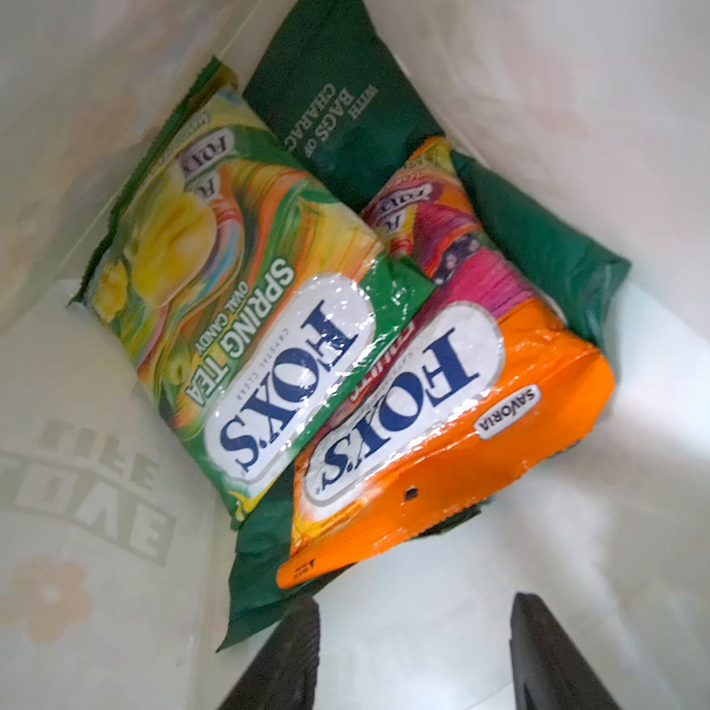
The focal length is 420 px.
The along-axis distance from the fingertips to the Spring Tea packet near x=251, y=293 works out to 4.2 inches.
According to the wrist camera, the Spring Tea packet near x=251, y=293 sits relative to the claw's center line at 1.6 inches up.
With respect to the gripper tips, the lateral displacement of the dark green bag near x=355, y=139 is 1.0 inches left.
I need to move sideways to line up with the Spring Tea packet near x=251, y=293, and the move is 2.5 inches left.
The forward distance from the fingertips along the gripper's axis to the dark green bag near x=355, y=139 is 6.6 inches.
